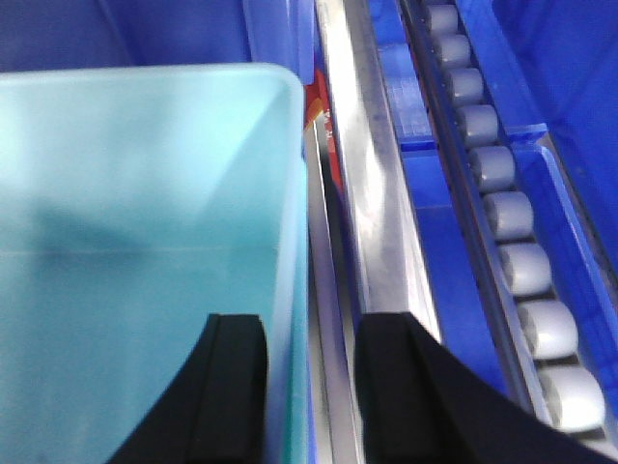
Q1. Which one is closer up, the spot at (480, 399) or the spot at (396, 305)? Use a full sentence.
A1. Between the spot at (480, 399) and the spot at (396, 305), the one that comes first in depth is the spot at (480, 399).

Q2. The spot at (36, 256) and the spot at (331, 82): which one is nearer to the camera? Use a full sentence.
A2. Of the spot at (36, 256) and the spot at (331, 82), the lower depth value goes to the spot at (36, 256).

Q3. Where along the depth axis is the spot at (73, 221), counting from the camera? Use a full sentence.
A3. Seen from the camera, the spot at (73, 221) lies at a depth of 0.235 metres.

